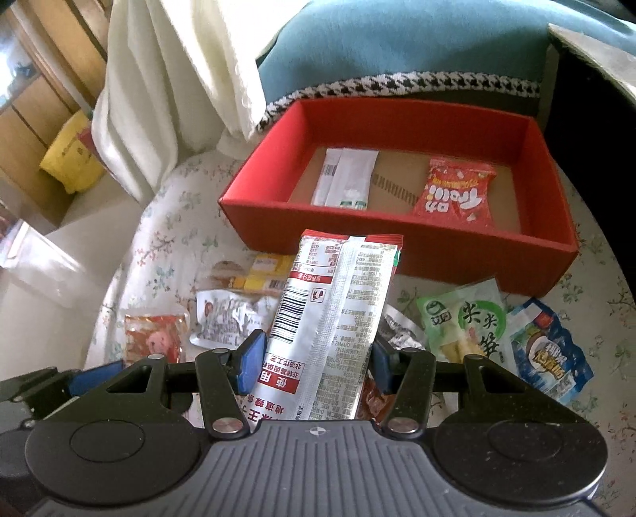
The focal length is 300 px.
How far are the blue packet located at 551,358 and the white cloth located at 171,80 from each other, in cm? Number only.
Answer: 49.4
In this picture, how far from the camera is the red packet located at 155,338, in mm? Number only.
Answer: 174
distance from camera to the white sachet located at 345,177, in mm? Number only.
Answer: 307
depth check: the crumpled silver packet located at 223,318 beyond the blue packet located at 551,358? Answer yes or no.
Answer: Yes
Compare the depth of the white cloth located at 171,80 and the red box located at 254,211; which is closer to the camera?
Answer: red box
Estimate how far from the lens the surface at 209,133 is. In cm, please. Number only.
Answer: 39.5
